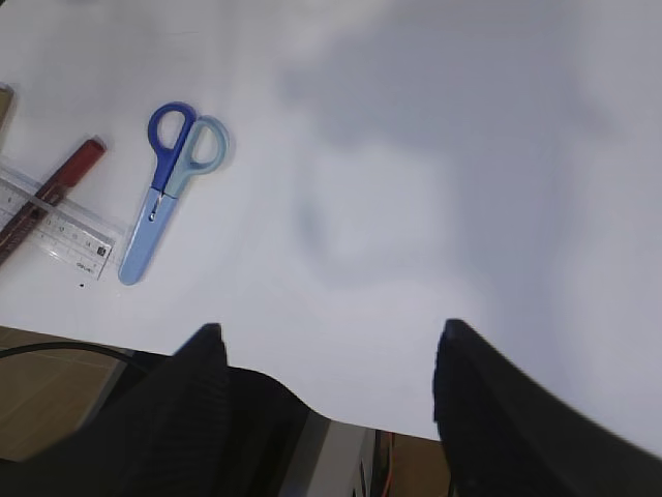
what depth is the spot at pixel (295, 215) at Around 31.9 cm
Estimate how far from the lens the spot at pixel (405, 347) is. Around 32.1 cm
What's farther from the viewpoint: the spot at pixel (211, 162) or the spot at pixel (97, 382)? The spot at pixel (97, 382)
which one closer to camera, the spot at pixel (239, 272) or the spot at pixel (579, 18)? The spot at pixel (579, 18)
